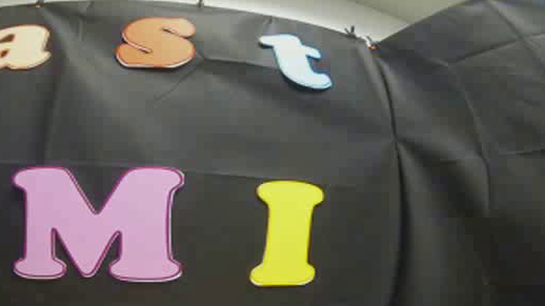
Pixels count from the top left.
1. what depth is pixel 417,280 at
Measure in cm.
74.4
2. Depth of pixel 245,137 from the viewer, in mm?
699
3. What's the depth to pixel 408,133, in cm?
90.1
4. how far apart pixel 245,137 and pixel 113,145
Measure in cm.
27.9
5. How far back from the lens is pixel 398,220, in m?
0.846
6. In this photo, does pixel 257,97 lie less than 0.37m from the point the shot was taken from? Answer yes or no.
No
